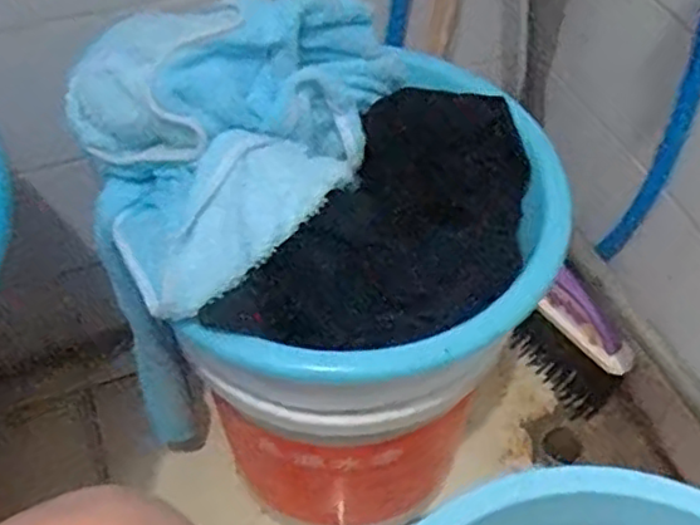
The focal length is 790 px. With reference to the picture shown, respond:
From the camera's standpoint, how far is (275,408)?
601 millimetres

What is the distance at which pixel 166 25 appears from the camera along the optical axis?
54.1 centimetres

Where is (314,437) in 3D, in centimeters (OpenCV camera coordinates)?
(-2.9, 14.2, 63.2)

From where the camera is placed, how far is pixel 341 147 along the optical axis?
1.941 ft

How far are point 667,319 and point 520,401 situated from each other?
23.2 centimetres

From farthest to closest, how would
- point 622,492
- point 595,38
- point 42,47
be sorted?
point 595,38 > point 42,47 > point 622,492

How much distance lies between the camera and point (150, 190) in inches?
22.56

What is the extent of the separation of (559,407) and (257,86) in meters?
0.593

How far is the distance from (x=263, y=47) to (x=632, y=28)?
1.393ft

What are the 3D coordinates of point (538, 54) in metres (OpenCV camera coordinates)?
(0.199, -0.218, 0.851)

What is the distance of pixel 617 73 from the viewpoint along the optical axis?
82.9 centimetres

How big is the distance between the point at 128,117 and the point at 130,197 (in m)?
0.068

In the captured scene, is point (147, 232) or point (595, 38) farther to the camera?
point (595, 38)

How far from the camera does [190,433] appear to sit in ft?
2.869

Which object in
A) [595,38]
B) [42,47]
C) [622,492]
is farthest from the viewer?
[595,38]

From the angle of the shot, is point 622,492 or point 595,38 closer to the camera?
point 622,492

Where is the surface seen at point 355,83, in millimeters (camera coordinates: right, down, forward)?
(4, -136, 616)

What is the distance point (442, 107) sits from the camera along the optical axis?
61.0cm

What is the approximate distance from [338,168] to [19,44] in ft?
1.122

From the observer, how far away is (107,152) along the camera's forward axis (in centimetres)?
57.2

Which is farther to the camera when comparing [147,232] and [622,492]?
[147,232]

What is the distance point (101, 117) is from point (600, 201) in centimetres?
55.8

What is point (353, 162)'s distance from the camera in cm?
59.8
